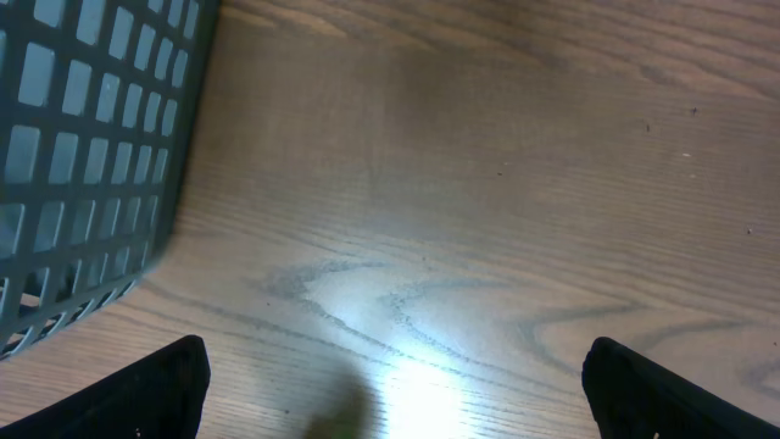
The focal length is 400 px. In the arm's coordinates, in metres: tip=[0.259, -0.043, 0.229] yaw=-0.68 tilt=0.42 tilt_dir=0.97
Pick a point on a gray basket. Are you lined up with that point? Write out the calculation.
Gray basket: at (104, 56)
Where the gripper would land: (401, 249)
Gap right in the image ≈ -0.160 m
Gap up in the image ≈ 0.115 m
Image right, in the arm's axes = (cos(yaw), sin(yaw)) = (cos(-0.68), sin(-0.68)) = (0.778, -0.629)
Image up, in the arm's axes = (-sin(yaw), cos(yaw)) = (0.629, 0.778)
Move = gap right · image right + gap up · image up = -0.160 · (0.778, -0.629) + 0.115 · (0.629, 0.778) = (-0.052, 0.190) m
New position = tip + move = (0.259, -0.043) + (-0.052, 0.190) = (0.207, 0.147) m
Distance to move = √((-0.052)² + 0.190²) = 0.197 m
Lined up (within 0.02 m)? 0.197 ≥ 0.02, so no
